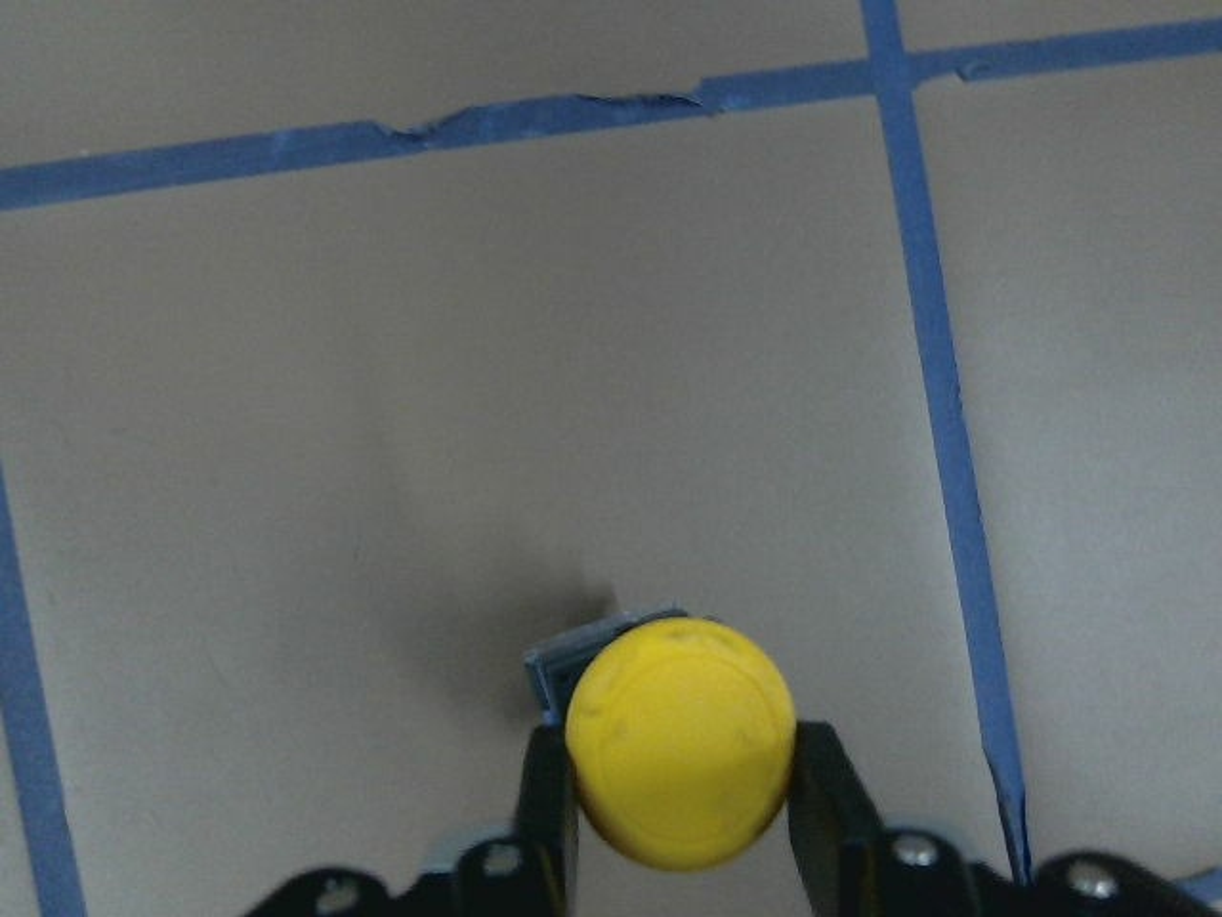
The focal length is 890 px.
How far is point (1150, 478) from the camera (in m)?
0.245
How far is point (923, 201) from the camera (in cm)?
23.6
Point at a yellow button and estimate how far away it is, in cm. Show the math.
Location: (680, 726)
Opposite edges: (655, 621), (714, 865)
Size in the image = sqrt((714 - 655)^2 + (865 - 621)^2) = 251 px
Actual size: about 4.0 cm
Distance from the camera = focal length * actual size / size in the image = 890 * 4.0 / 251 = 14.2 cm
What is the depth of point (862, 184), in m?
0.234
